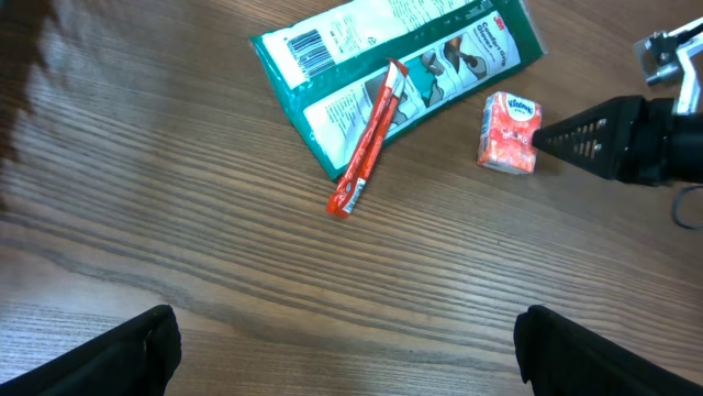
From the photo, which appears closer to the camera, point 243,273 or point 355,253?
point 243,273

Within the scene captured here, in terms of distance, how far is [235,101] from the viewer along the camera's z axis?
0.308 meters

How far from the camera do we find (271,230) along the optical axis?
31.1 centimetres

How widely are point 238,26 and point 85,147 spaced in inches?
6.30

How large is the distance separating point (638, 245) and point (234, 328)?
0.466 meters

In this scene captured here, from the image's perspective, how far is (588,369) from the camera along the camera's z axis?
71 millimetres

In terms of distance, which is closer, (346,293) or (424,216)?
(346,293)

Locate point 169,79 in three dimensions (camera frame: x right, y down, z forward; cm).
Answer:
(-15.2, -9.9, 29.5)

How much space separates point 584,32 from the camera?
1.380 ft

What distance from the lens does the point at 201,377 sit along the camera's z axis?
29.0 cm

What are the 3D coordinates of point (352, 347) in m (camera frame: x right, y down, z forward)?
(0.000, 0.135, 0.325)

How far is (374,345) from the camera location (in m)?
0.331

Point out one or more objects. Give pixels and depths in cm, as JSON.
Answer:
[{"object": "orange-red Kleenex tissue pack", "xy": [508, 132], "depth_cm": 35.0}, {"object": "green packet", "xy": [320, 100], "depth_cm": 31.2}, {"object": "red stick sachet", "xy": [368, 136], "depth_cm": 31.3}]

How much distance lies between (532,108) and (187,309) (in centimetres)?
37.0

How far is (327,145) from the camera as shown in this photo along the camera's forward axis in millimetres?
315

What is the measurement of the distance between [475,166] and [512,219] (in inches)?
2.79

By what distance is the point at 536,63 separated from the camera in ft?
1.309

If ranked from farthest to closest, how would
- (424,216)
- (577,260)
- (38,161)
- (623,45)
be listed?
(623,45)
(577,260)
(424,216)
(38,161)
